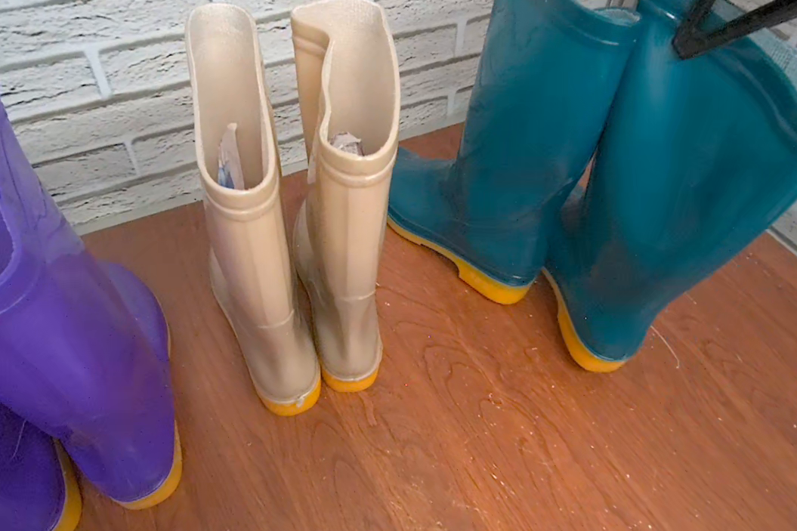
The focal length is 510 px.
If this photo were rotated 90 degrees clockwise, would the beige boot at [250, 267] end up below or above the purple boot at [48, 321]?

below

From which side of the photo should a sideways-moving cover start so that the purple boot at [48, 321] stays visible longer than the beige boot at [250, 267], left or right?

right

